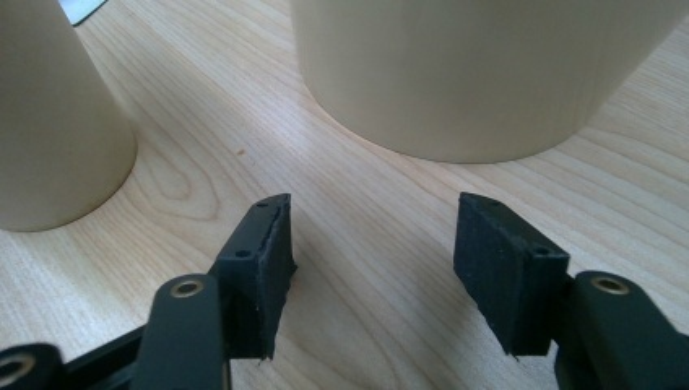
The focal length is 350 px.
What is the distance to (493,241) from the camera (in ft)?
0.243

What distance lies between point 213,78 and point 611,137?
162mm

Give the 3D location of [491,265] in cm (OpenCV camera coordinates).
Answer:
(3.1, 1.5, 7.5)

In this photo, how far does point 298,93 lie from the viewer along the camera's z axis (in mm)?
147

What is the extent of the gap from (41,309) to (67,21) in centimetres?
8.1

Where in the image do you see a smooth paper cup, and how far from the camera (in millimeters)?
(49, 122), 93 millimeters

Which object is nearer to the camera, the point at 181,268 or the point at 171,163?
the point at 181,268

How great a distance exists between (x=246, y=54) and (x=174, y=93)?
36 millimetres

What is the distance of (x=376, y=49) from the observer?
0.100 metres

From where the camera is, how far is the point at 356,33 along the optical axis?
101mm

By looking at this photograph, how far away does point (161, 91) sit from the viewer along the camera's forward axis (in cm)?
14.8

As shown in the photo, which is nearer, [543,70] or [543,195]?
[543,70]

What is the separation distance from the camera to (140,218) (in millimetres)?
116

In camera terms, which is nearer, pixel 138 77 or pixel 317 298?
pixel 317 298

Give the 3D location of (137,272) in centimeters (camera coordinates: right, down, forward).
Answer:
(-6.3, 2.4, 10.7)

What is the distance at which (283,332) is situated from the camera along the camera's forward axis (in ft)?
0.321

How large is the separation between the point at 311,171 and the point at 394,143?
0.103 ft

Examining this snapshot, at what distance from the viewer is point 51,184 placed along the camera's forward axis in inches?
4.02
